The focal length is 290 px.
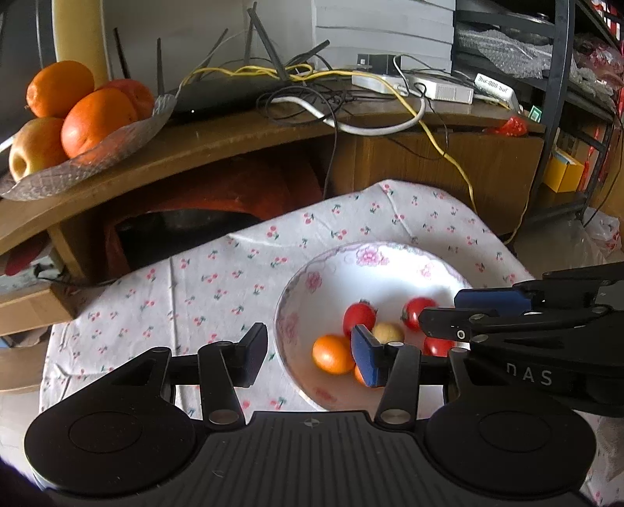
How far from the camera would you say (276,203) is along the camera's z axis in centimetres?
39.4

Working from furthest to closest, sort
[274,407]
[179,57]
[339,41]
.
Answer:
[339,41] → [179,57] → [274,407]

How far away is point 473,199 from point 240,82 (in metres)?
0.431

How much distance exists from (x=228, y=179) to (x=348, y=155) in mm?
178

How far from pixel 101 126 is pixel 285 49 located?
511 mm

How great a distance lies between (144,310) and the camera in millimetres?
280

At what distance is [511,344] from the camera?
3.33 inches

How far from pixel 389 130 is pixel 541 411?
322 mm

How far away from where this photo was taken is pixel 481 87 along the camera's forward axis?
0.486 meters

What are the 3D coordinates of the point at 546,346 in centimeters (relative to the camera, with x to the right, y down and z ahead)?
(8.2, 2.9, 7.4)

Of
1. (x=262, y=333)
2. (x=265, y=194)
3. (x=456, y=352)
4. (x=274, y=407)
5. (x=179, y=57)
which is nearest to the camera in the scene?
(x=456, y=352)

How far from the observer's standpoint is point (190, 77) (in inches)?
16.08

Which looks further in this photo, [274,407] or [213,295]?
[213,295]

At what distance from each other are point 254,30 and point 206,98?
0.683ft

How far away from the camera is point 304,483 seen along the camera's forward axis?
1.63 inches

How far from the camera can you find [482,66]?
526mm

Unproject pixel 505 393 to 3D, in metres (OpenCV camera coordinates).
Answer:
(0.053, 0.035, 0.061)

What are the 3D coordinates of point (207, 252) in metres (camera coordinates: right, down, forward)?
(-0.124, -0.013, 0.333)

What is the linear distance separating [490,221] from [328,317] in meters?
0.434

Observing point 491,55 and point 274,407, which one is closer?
point 274,407

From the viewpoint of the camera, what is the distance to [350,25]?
18.97 inches

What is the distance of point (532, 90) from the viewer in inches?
30.75

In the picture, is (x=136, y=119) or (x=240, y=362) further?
(x=136, y=119)
